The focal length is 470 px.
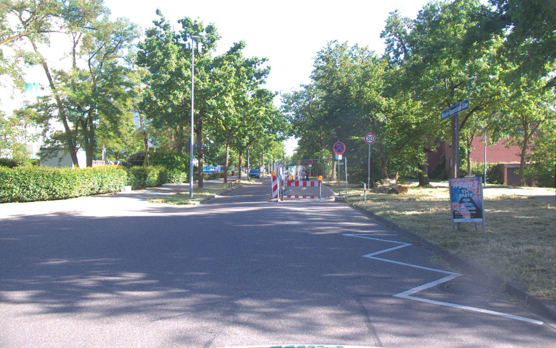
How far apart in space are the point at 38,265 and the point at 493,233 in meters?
8.68

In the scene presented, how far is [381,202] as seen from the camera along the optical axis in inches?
768

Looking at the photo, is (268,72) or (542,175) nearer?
(268,72)

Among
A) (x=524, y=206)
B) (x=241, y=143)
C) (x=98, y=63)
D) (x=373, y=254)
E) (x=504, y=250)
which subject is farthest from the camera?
(x=241, y=143)

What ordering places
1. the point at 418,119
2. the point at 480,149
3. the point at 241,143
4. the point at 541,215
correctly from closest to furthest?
the point at 541,215 → the point at 418,119 → the point at 480,149 → the point at 241,143

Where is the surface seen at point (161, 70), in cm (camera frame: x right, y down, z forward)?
(-759, -600, 2940)

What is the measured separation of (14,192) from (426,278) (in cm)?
2012

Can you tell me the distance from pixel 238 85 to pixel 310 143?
43975 millimetres

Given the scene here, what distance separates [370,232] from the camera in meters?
11.8

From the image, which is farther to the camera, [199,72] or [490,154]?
[490,154]

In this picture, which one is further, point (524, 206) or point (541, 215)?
point (524, 206)

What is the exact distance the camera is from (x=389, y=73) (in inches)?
1247

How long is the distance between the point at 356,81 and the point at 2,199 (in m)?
22.9

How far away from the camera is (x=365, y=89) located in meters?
30.4

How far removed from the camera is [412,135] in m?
31.1

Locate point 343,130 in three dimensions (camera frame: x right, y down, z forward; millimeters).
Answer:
(4336, -2805, 33452)

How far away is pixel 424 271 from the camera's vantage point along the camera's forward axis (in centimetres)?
722

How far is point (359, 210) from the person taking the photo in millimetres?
18446

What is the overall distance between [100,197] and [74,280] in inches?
774

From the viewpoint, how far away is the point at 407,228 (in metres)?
11.5

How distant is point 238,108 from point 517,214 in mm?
22988

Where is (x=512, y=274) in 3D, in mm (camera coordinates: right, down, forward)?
(3125, 1334, 6366)

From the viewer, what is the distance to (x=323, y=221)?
1413 cm
